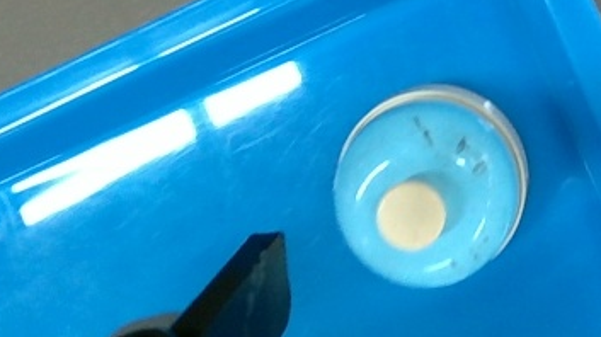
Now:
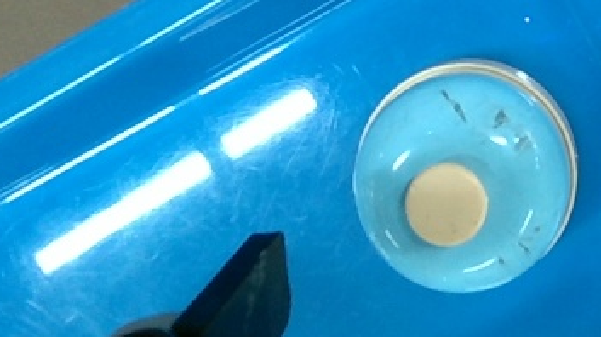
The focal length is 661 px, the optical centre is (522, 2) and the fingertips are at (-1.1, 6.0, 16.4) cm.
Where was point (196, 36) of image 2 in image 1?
[207, 52]
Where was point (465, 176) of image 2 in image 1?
[429, 192]
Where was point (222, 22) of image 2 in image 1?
[230, 41]
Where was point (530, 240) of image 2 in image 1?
[480, 248]
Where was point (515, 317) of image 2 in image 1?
[466, 308]
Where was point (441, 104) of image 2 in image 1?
[413, 130]
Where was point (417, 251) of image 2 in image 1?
[385, 252]
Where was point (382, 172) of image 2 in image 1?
[359, 185]
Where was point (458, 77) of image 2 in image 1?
[429, 105]
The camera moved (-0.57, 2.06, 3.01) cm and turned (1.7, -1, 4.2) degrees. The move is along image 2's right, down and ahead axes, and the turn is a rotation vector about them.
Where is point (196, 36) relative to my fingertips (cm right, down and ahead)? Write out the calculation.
Same point in image 1: (207, 52)
Lens distortion: small
Without the rotation = (207, 52) rotated by (-1.7, 1, -4.2) degrees = (225, 94)
Shift in y = 94 − 36 = 58 px
Pixels from centre = 94 − 2 = 92 px
Depth = (focal length × move down − pixels from centre × move ahead) ÷ shift = (661 × 2.06 − 92 × 3.01) ÷ 58 = (1361.66 − 276.92) ÷ 58 = 1084.74 ÷ 58 = 18.7 cm
Right of the camera = (x − centre x) × depth ÷ focal length = (196 − 522) × 18.7 ÷ 661 = -9.2 cm
Down from the camera = (y − centre y) × depth ÷ focal length = (36 − 2) × 18.7 ÷ 661 = 1.0 cm
From the fingertips = (right, down, depth) − fingertips = (-9.2, 1.0, 18.7) − (-1.1, 6.0, 16.4) = (-8.1, -5.0, 2.3) cm
Between the fingers? no
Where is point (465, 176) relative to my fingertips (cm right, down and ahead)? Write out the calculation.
Same point in image 1: (429, 192)
Lens distortion: small
Without the rotation = (429, 192) rotated by (-1.7, 1, -4.2) degrees = (455, 219)
Shift in y = 219 − 176 = 43 px
Pixels from centre = 219 − 2 = 217 px
Depth = (focal length × move down − pixels from centre × move ahead) ÷ shift = (661 × 2.06 − 217 × 3.01) ÷ 43 = (1361.66 − 653.17) ÷ 43 = 708.49 ÷ 43 = 16.5 cm
Right of the camera = (x − centre x) × depth ÷ focal length = (465 − 522) × 16.5 ÷ 661 = -1.4 cm
Down from the camera = (y − centre y) × depth ÷ focal length = (176 − 2) × 16.5 ÷ 661 = 4.3 cm
From the fingertips = (right, down, depth) − fingertips = (-1.4, 4.3, 16.5) − (-1.1, 6.0, 16.4) = (-0.3, -1.7, 0.1) cm
Between the fingers? maybe
